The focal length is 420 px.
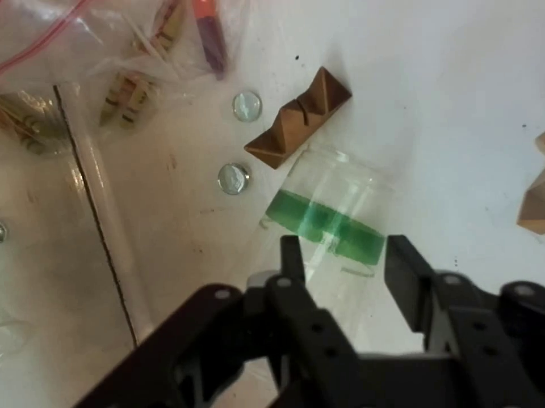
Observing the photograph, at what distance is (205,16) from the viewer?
0.805 feet

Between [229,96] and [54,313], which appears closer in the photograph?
[229,96]

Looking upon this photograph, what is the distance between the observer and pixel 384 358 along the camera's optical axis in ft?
0.318

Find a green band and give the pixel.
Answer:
[327,226]

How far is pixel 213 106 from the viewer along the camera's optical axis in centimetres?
26.1

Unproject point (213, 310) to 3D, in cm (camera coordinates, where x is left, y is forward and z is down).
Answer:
(1.6, 11.1, 2.9)

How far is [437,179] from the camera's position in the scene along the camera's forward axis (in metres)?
0.233

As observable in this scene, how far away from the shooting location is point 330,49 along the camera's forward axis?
23.6cm

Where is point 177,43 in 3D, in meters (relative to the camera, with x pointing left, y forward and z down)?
(0.058, 0.255, -0.098)

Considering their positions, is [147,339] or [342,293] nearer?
[147,339]

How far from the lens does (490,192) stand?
0.745 ft

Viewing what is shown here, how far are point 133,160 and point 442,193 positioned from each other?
198 mm

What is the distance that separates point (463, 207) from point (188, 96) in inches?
6.97

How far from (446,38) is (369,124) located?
5.7cm

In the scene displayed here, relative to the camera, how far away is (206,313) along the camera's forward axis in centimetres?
11.0

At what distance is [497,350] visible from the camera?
8.9 centimetres

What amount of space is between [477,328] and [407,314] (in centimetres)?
4.9

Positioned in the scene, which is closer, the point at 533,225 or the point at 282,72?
the point at 533,225
